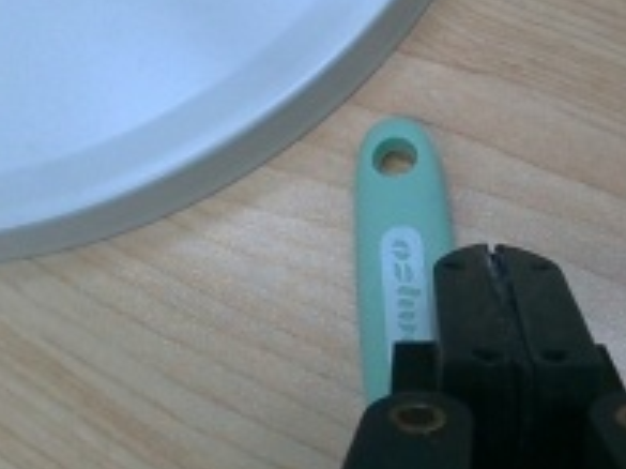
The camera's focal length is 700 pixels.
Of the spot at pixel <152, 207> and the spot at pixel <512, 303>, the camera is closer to the spot at pixel <512, 303>.
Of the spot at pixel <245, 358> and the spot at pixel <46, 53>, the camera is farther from the spot at pixel <46, 53>.
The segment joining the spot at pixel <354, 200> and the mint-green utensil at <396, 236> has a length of 1.9 centimeters.
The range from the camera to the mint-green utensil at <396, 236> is 10.9 centimeters.
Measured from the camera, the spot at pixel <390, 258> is 10.9 centimeters away.
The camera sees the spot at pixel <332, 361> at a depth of 12.0 centimeters.
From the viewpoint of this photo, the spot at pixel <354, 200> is 12.6 centimeters away.
